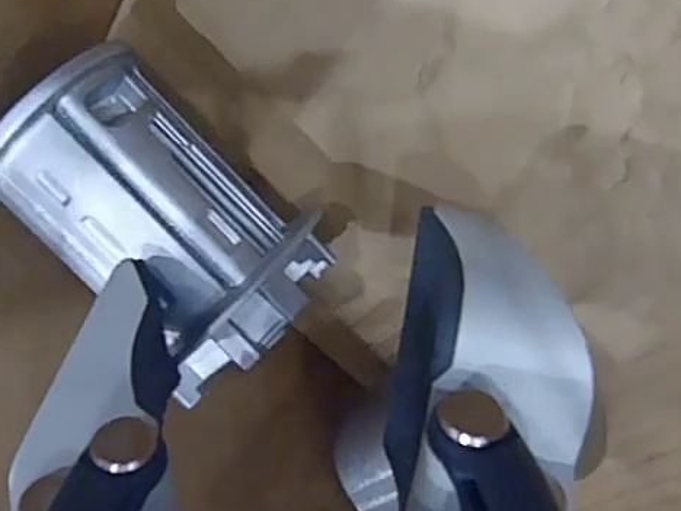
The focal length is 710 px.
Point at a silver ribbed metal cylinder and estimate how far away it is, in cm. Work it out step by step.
Pixel: (140, 185)
Edges: (86, 284), (215, 150)
Apparent span = √((215 - 86)² + (284 - 150)²) = 186 px
True span ≈ 3.6 cm
Distance from the camera = focal length · true span / apparent span = 710 · 3.6 / 186 = 13.7 cm
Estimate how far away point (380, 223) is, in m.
0.16
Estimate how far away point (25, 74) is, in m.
0.15
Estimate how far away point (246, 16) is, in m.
0.15
